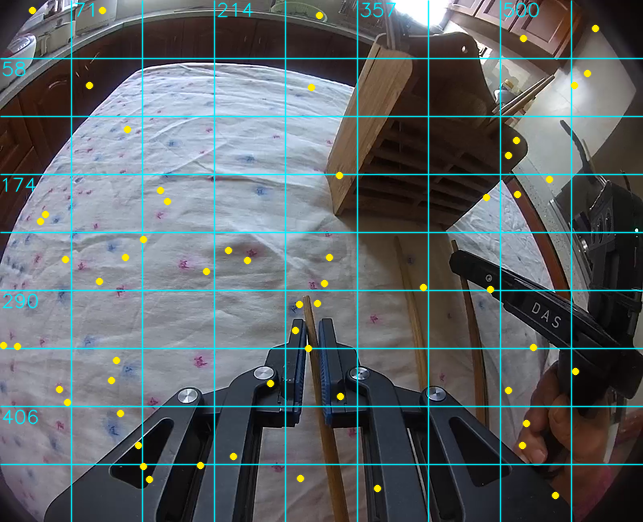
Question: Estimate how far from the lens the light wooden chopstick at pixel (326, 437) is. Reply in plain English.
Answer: In camera coordinates, the light wooden chopstick at pixel (326, 437) has a depth of 12.0 centimetres.

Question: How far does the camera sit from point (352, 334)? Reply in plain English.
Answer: In camera coordinates, point (352, 334) has a depth of 15.7 centimetres.

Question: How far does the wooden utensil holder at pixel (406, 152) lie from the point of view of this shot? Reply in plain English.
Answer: Relative to the camera, the wooden utensil holder at pixel (406, 152) sits at a depth of 15.0 centimetres.

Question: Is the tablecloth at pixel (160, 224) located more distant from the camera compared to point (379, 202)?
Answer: Nope.

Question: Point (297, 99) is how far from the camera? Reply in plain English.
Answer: Looking through the camera, point (297, 99) is about 29.2 centimetres away.

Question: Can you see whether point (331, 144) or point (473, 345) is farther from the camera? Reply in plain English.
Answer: Between point (331, 144) and point (473, 345), the more distant from the lens is point (331, 144).

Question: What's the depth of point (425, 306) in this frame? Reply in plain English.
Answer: Point (425, 306) has a depth from the camera of 18.6 centimetres.

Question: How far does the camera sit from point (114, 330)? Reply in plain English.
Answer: Point (114, 330) sits 11.1 centimetres from the camera.

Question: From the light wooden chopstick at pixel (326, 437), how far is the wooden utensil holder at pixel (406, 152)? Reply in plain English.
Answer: The vector from the light wooden chopstick at pixel (326, 437) to the wooden utensil holder at pixel (406, 152) has a length of 19.0 centimetres.

